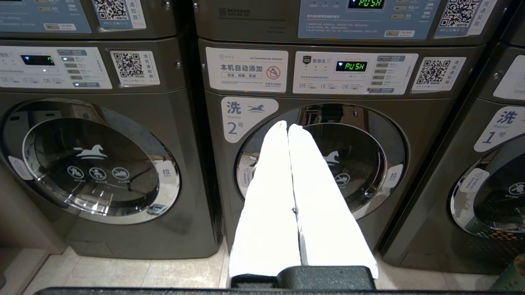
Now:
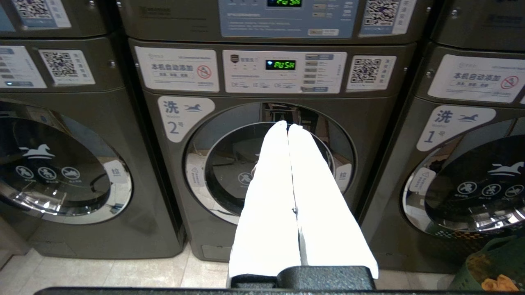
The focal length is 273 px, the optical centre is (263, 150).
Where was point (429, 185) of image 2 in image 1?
[480, 186]
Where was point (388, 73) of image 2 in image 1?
[455, 74]
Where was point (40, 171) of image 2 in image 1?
[91, 171]
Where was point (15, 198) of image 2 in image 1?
[66, 200]
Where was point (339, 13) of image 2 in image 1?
[419, 14]
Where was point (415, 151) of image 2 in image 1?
[471, 152]
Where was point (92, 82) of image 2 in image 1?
[157, 82]
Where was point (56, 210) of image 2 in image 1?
[105, 212]
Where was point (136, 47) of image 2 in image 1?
[207, 48]
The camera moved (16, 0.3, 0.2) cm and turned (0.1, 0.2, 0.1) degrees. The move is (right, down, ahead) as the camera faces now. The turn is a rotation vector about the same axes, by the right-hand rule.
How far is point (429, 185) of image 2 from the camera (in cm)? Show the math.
In image 1: (480, 186)
Lens distortion: small
Corrected for the turn = (480, 186) rotated by (-0.1, -0.2, -0.1) degrees = (479, 186)
Shift in x = 479 - 429 = 50 px
Pixels from centre = 479 - 263 = 216 px
Depth = (focal length * move right - pixels from centre * move ahead) / shift = (273 * 16 - 216 * 0.2) / 50 = (4368 - 43.2) / 50 = 4324.8 / 50 = 86.5 cm
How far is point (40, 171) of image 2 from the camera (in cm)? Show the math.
In image 1: (91, 171)
Lens distortion: small
Corrected for the turn = (91, 171) rotated by (-0.1, -0.2, -0.1) degrees = (90, 172)
Shift in x = 90 - 40 = 50 px
Pixels from centre = 90 - 263 = -173 px
Depth = (focal length * move right - pixels from centre * move ahead) / shift = (273 * 16 - (-173) * 0.2) / 50 = (4368 - (-34.6)) / 50 = 4402.6 / 50 = 88.1 cm
